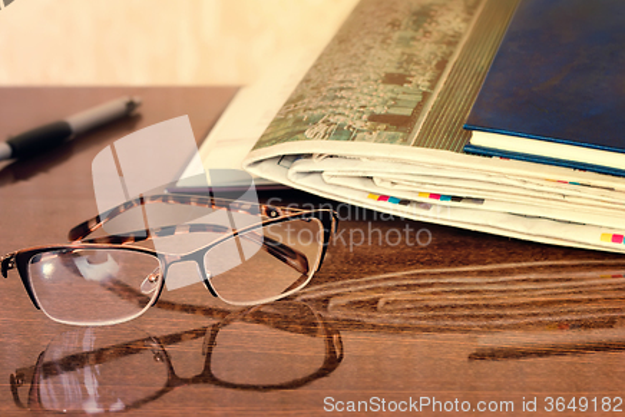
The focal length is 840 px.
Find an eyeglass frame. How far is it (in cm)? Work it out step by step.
Position in the image: (172, 258)
Endpoints: (0, 261), (336, 227)
Size in pixels = √((336 - 0)² + (261 - 227)²) = 338 px
Actual size ≈ 14.3 cm
Depth = focal length × actual size / size in pixels = 840 × 14.3 / 338 = 35.5 cm
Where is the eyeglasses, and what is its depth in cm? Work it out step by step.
Position in the image: (146, 267)
Endpoints: (3, 275), (327, 238)
Size in pixels = √((327 - 3)² + (275 - 238)²) = 326 px
Actual size ≈ 13.5 cm
Depth = focal length × actual size / size in pixels = 840 × 13.5 / 326 = 34.8 cm
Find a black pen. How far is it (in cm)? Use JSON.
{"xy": [58, 131], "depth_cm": 47.1}
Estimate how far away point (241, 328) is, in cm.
32.1
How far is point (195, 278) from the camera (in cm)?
34.6
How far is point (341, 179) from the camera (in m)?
0.36
